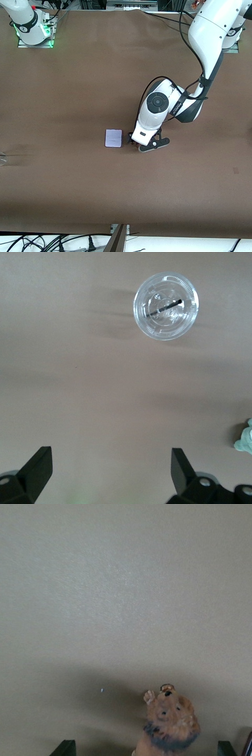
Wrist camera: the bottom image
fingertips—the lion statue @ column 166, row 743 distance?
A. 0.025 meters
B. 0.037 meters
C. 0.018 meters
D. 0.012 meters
B

